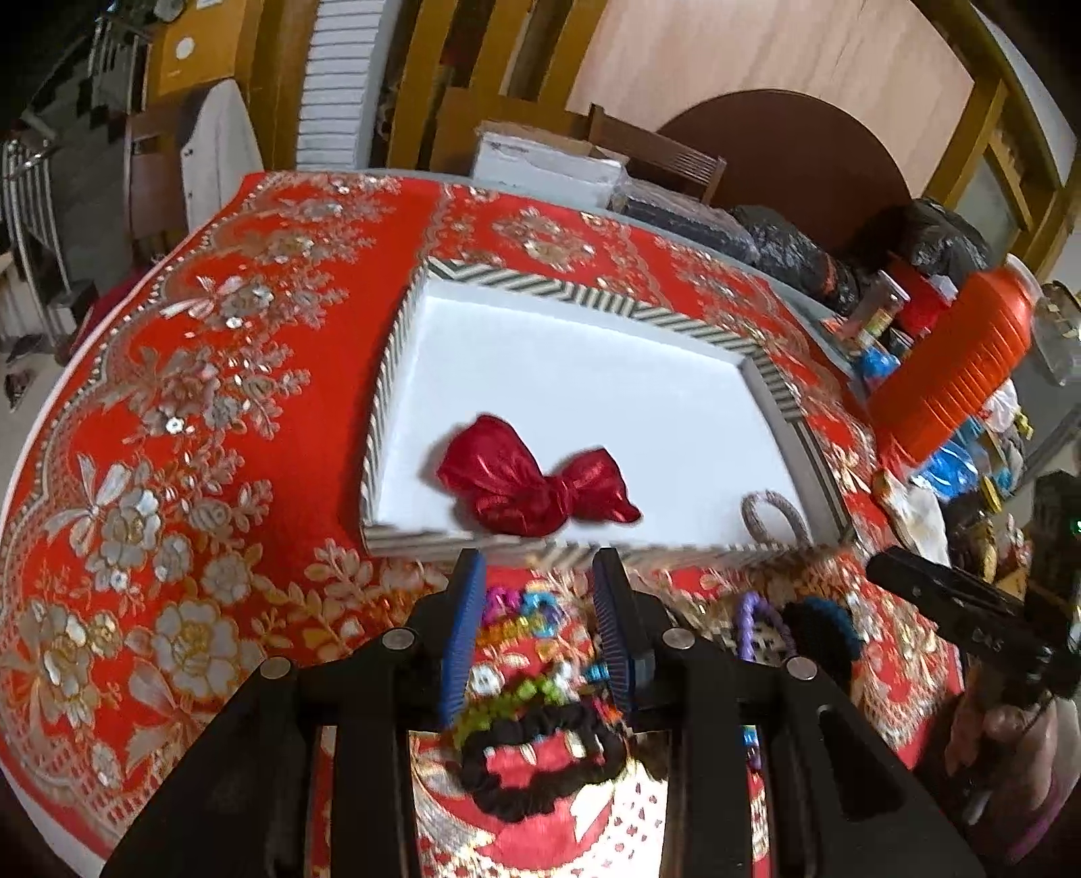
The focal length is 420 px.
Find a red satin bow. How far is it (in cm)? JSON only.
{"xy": [490, 467], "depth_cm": 19.9}
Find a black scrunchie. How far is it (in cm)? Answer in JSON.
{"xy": [508, 803], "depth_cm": 12.2}
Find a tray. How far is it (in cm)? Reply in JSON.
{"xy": [700, 422], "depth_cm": 31.5}
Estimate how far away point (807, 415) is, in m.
0.395
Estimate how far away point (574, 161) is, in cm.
59.4
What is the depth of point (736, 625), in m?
0.197
